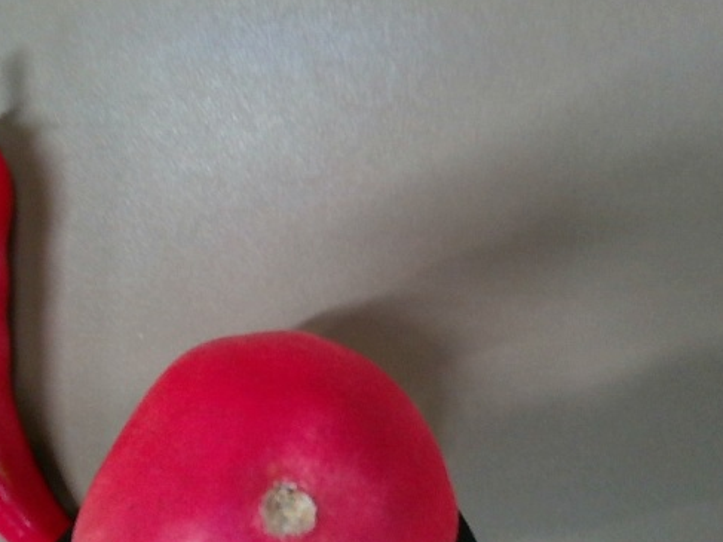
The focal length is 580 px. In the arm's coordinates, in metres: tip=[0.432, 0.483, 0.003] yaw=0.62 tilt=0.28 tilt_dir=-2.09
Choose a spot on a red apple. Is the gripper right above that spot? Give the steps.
Red apple: pixel (266, 507)
Going straight down, the gripper lands at: (289, 496)
Offset right in the picture ≈ 0.018 m (measured in the arm's xy plane; from this camera angle, the point appears left of the landing spot)
Offset up in the picture ≈ 0.042 m
Picture right, in the arm's axes = (cos(yaw), sin(yaw)) = (cos(0.62), sin(0.62)) = (0.814, 0.581)
Picture up, in the arm's axes = (-sin(yaw), cos(yaw)) = (-0.581, 0.814)
Move = offset right × picture right + offset up × picture up = 0.018 × (0.814, 0.581) + 0.042 × (-0.581, 0.814) = (-0.010, 0.045) m
Goal = tip + move = (0.432, 0.483) + (-0.010, 0.045) = (0.422, 0.528) m
Length of the move = √((-0.010)² + 0.045²) = 0.046 m
Lined up (within 0.02 m)? 0.046 ≥ 0.02, so no
